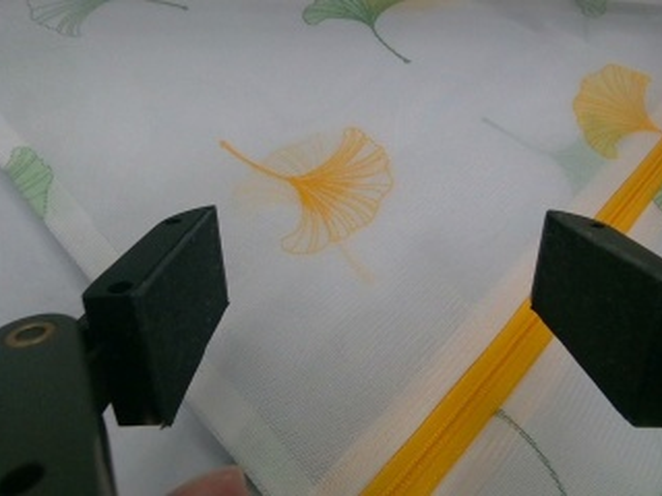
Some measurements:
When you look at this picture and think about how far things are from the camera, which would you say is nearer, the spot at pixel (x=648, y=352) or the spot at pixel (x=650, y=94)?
the spot at pixel (x=648, y=352)
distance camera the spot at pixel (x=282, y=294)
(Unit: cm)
13.0 cm
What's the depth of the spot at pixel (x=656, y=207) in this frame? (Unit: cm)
15.4 cm
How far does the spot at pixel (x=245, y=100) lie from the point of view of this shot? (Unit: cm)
16.8 cm
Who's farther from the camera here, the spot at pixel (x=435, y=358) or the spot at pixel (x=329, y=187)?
the spot at pixel (x=329, y=187)
